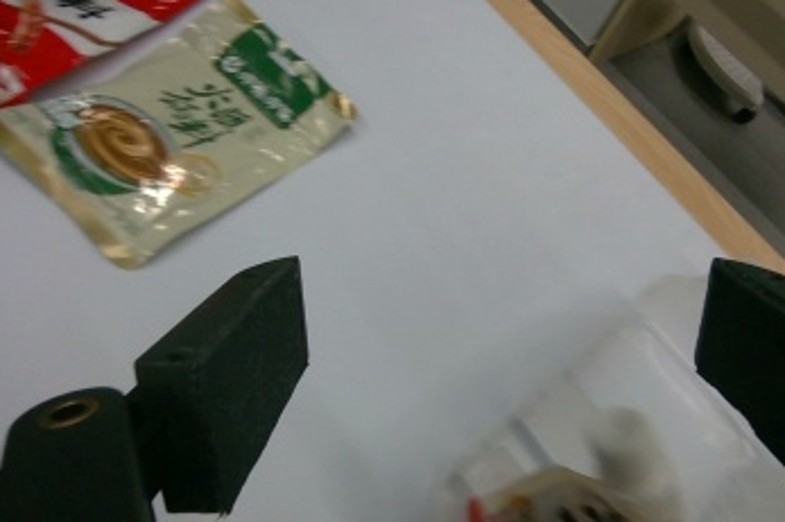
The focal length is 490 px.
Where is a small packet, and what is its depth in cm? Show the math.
Location: (154, 148)
Endpoints: (53, 197), (291, 48)
Size in pixels = sqrt((291 - 53)^2 + (197 - 48)^2) = 281 px
Actual size: about 17.3 cm
Distance from the camera = focal length * actual size / size in pixels = 490 * 17.3 / 281 = 30.2 cm
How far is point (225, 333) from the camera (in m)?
0.069
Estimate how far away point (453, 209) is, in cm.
35.0
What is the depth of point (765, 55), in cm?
121.5
